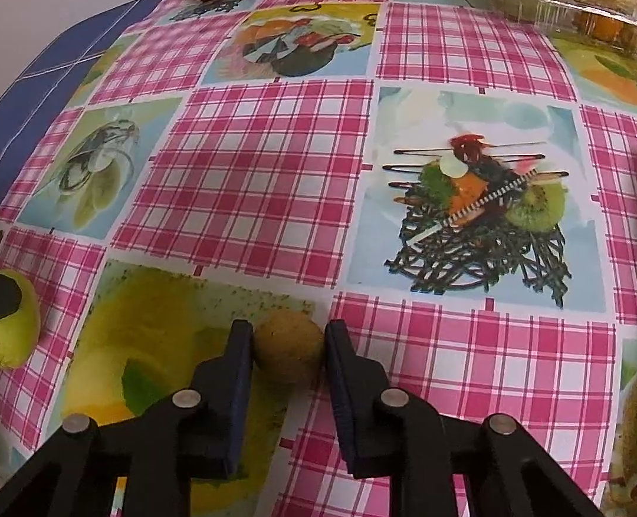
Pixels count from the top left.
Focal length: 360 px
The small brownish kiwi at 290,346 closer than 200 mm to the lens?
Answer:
yes
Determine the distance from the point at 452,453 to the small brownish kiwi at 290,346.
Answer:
Just about 59 mm.
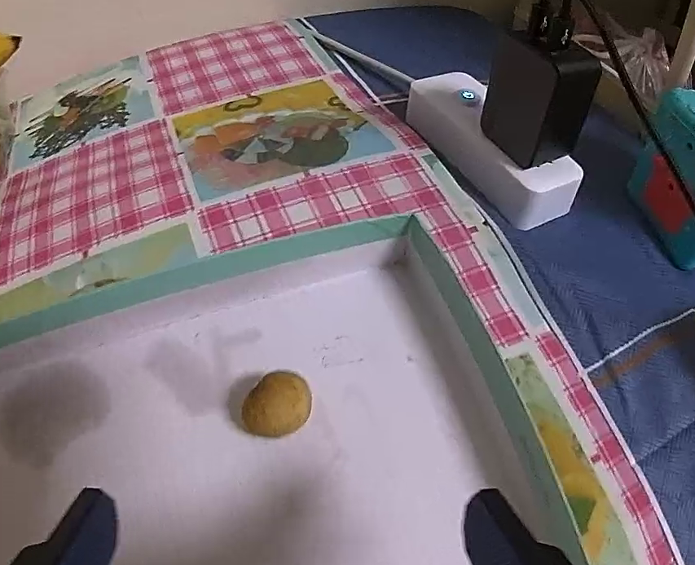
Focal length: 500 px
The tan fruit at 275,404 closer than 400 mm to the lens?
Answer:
yes
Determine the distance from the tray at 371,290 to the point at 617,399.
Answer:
Just about 122 mm.
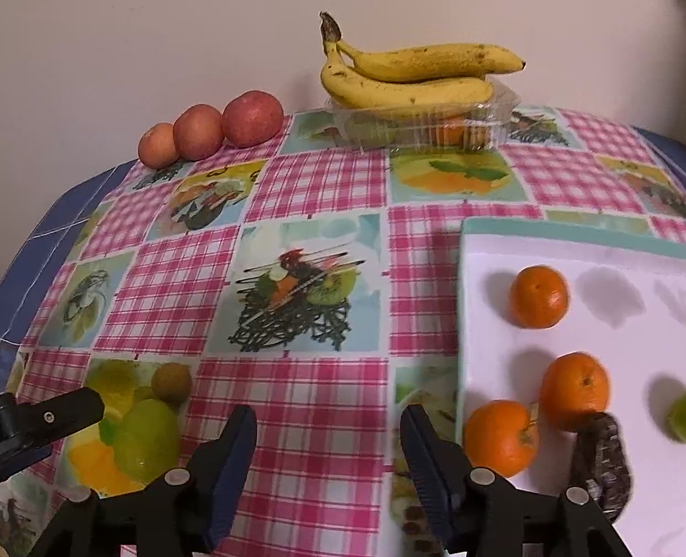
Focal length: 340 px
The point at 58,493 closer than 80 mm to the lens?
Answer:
no
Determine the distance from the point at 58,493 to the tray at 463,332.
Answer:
Just about 301 mm.
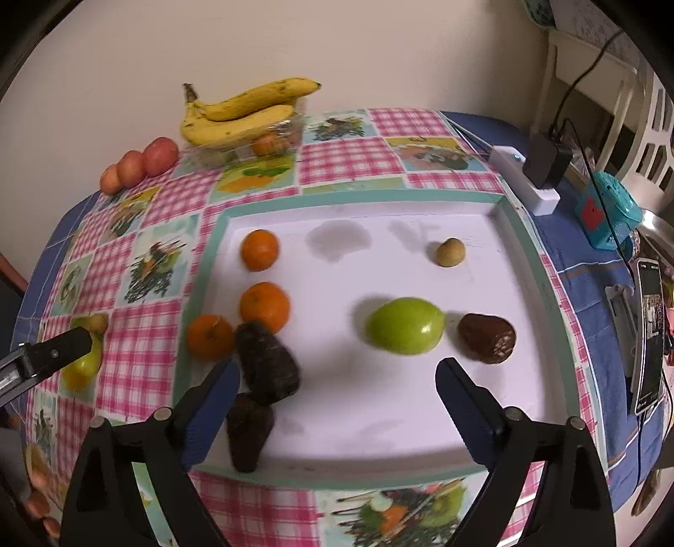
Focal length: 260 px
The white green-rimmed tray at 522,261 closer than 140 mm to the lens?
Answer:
no
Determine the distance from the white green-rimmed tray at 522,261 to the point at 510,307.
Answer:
Just about 49 mm.
